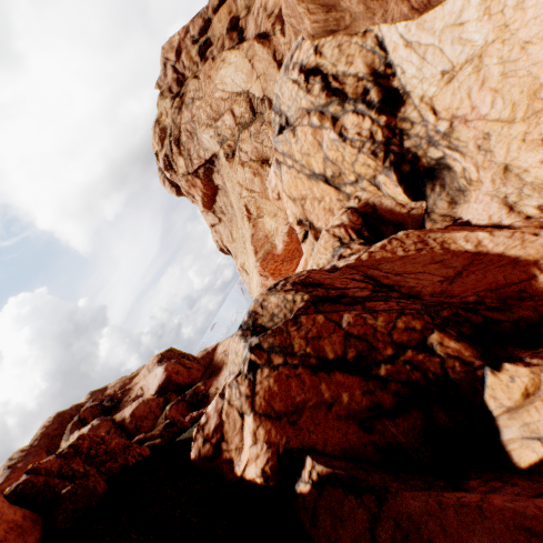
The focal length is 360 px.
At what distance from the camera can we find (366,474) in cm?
640

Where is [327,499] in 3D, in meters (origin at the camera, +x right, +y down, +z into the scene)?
(0.91, 3.89, 6.34)

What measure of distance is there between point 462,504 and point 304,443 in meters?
3.06

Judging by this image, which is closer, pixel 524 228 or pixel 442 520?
pixel 442 520

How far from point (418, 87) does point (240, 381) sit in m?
11.5

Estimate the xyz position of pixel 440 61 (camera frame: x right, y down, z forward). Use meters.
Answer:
(5.45, -6.88, 11.82)

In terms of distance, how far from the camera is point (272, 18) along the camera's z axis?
26.1 meters

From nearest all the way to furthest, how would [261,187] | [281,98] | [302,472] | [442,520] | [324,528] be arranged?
1. [442,520]
2. [324,528]
3. [302,472]
4. [281,98]
5. [261,187]

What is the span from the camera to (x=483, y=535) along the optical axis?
4307mm

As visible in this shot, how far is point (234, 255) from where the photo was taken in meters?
35.9

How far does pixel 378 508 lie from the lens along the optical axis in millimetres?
5723

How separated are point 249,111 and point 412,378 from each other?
2506 cm

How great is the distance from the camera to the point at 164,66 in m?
35.7

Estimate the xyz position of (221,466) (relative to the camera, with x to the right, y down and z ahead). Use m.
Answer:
(-1.16, 4.35, 8.05)

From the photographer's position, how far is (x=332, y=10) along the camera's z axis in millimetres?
13616

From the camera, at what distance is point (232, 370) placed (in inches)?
376

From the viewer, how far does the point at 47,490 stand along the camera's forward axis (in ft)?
27.1

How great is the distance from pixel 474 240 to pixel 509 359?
12.9ft

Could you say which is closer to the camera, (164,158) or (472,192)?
(472,192)

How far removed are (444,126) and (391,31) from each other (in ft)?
14.2

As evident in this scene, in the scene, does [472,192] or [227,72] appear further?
[227,72]

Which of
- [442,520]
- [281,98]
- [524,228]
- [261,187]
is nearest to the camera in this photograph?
[442,520]

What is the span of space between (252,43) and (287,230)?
14.6 metres
